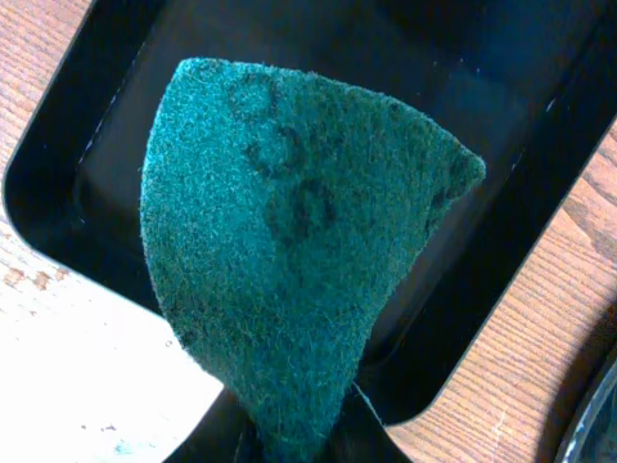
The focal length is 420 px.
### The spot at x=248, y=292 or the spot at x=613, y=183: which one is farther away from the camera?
The spot at x=613, y=183.

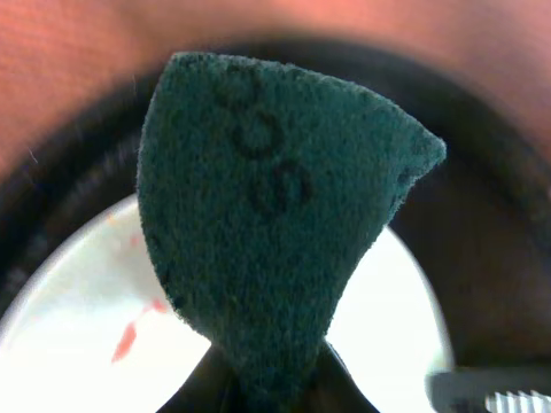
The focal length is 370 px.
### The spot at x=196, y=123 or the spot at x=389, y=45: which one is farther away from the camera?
The spot at x=389, y=45.

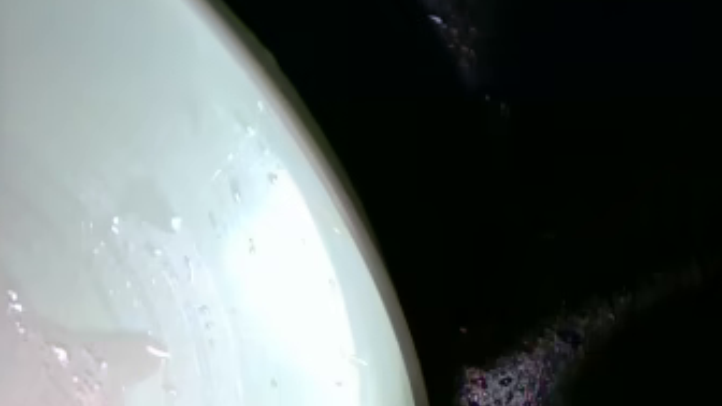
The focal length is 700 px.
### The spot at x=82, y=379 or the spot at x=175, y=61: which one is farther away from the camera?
The spot at x=82, y=379.

